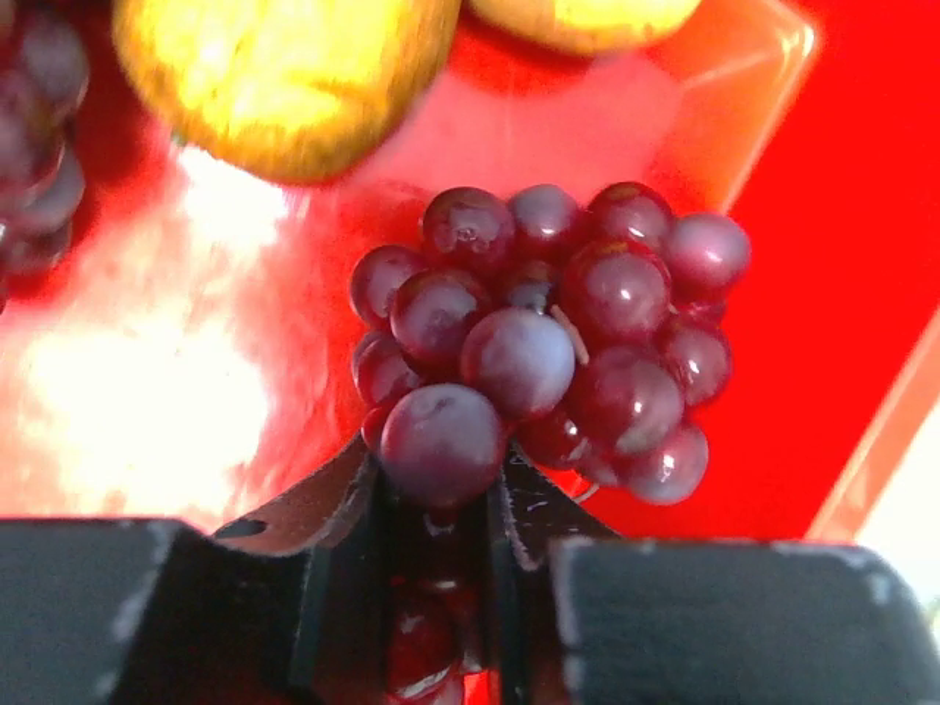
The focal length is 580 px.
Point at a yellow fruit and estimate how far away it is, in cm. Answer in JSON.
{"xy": [285, 87], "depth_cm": 10.5}
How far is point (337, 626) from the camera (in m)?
0.066
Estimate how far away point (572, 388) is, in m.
0.114
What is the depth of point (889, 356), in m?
0.123
